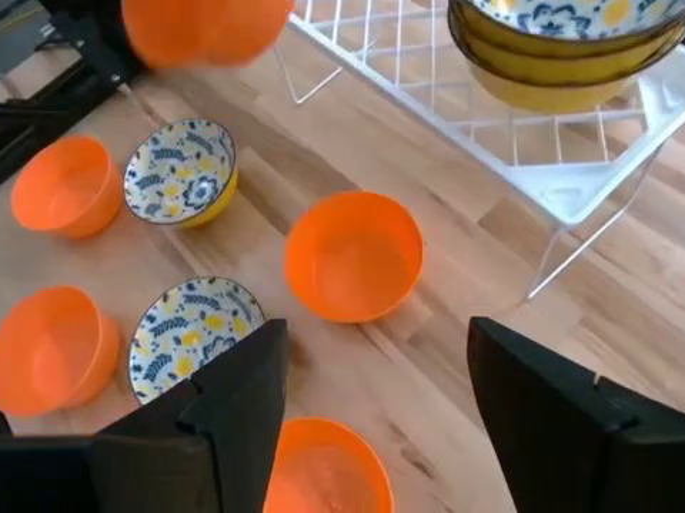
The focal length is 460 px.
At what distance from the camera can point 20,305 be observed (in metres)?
0.44

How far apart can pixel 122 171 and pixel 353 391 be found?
38.0cm

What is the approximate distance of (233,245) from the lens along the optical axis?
18.54 inches

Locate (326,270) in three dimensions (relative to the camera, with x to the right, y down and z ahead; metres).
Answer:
(-0.015, 0.013, 0.433)

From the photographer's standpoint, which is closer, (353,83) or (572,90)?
(572,90)

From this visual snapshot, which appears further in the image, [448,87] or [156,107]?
[156,107]

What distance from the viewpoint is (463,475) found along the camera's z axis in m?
0.34

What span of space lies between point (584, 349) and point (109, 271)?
18.12 inches

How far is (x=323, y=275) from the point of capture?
1.416ft

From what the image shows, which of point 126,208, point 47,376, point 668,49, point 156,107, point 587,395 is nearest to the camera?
point 587,395

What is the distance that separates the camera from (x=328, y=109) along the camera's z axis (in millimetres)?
518

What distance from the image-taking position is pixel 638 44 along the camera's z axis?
206 mm

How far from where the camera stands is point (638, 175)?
0.41 meters

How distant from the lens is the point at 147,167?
48.5cm

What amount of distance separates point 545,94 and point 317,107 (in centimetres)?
32.6

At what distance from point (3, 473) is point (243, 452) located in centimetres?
3.9

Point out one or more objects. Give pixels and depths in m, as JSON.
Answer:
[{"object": "orange bowl", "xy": [324, 463], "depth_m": 0.364}]

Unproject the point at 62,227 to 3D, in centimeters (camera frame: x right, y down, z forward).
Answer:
(-29.2, -3.0, 47.7)
